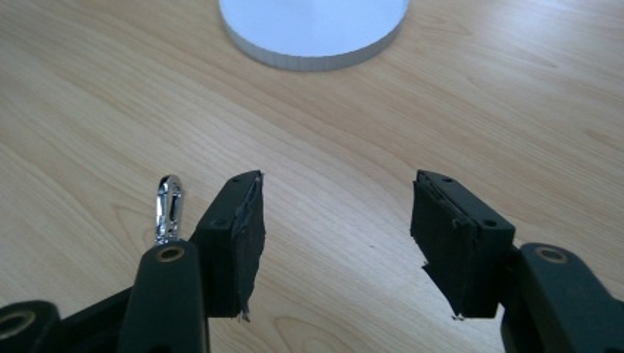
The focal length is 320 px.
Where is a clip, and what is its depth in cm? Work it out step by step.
Location: (168, 208)
Edges: (156, 209), (179, 210)
Size in pixels = √((179 - 156)² + (210 - 209)²) = 23 px
Actual size ≈ 1.4 cm
Distance = focal length · actual size / size in pixels = 320 · 1.4 / 23 = 19.5 cm
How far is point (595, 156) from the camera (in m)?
0.23
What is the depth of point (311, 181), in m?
0.22
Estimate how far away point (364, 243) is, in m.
0.20
